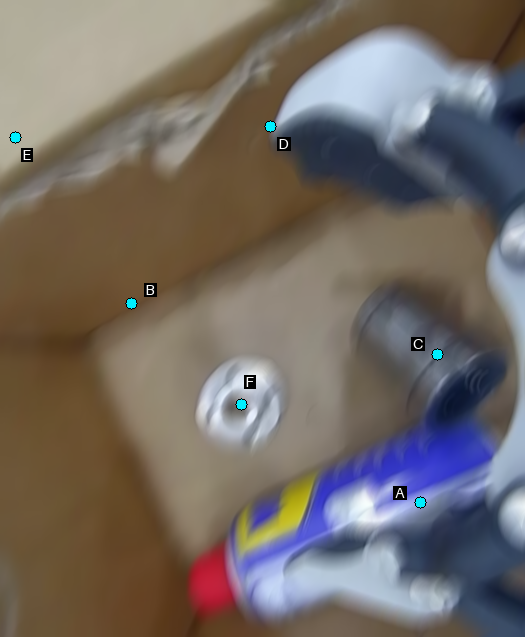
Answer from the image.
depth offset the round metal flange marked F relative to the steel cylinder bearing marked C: 8.2 centimetres
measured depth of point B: 25.8 centimetres
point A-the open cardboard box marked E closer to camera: The open cardboard box marked E
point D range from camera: 14.8 centimetres
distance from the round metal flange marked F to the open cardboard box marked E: 19.3 centimetres
